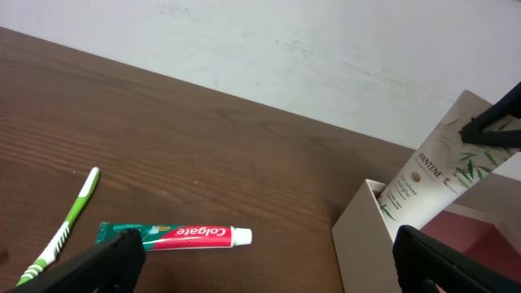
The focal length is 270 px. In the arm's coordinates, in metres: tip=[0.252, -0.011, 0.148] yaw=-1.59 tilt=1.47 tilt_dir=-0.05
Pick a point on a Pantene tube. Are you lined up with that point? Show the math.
Pantene tube: pixel (449, 163)
Spot straight below the gripper: below the image
Offset right in the image ≈ 0.175 m
Offset up in the image ≈ 0.125 m
Image right, in the arm's axes = (cos(yaw), sin(yaw)) = (cos(-1.59), sin(-1.59)) = (-0.019, -1.000)
Image up, in the arm's axes = (-sin(yaw), cos(yaw)) = (1.000, -0.019)
Move = offset right × image right + offset up × image up = 0.175 × (-0.019, -1.000) + 0.125 × (1.000, -0.019) = (0.122, -0.177) m
Goal = tip + move = (0.252, -0.011) + (0.122, -0.177) = (0.374, -0.188) m
Length of the move = √(0.122² + (-0.177)²) = 0.215 m
Lined up (within 0.02 m)? 0.215 ≥ 0.02, so no
